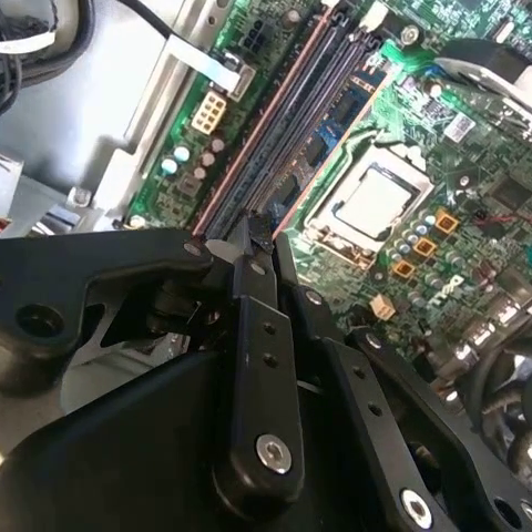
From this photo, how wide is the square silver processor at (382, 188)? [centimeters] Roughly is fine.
Around 6 centimeters, I'd say.
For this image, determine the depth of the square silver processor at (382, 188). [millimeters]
About 244 millimeters from the camera.
